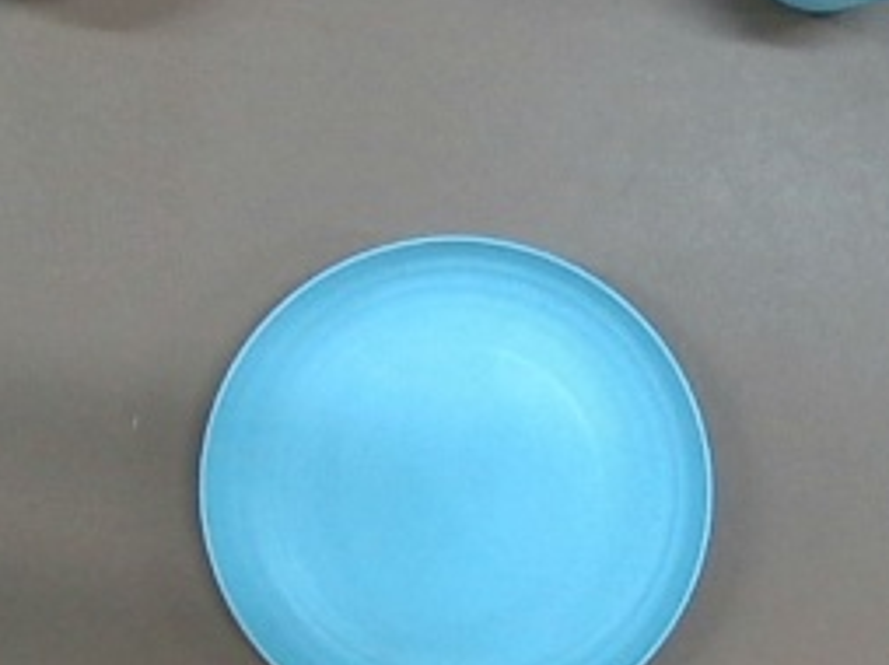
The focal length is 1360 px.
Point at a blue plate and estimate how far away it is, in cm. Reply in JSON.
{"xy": [456, 488], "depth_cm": 54.2}
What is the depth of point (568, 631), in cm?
55.0
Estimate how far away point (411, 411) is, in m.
0.537
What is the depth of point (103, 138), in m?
0.526
